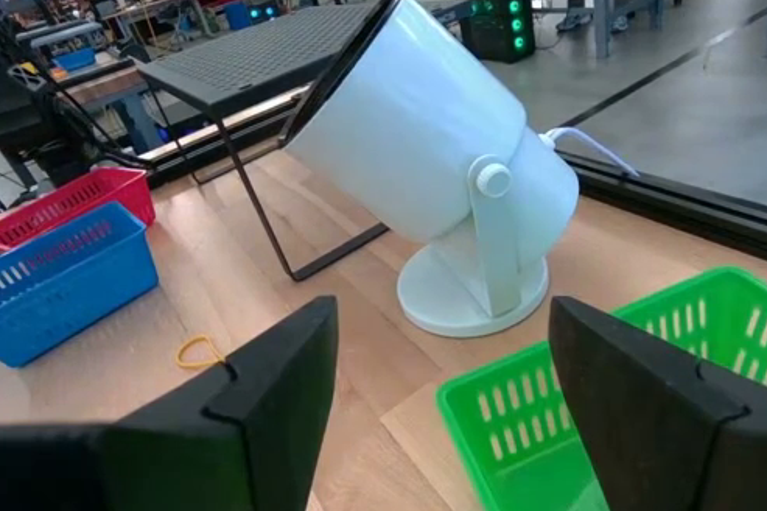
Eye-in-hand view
the green basket at (721, 315) left/right of gripper ... right
fingers to the blue basket at (33, 296) forward along the approach axis ... 24.5 cm
TCP correction for the white cup-like lamp ... 0.9 cm to the left / 1.9 cm up
the blue basket at (33, 296) left or right of hand ... left
distance camera to the green basket at (721, 315) ... 23.6 cm
the white cup-like lamp depth along approach from the jaw tips ... 14.2 cm
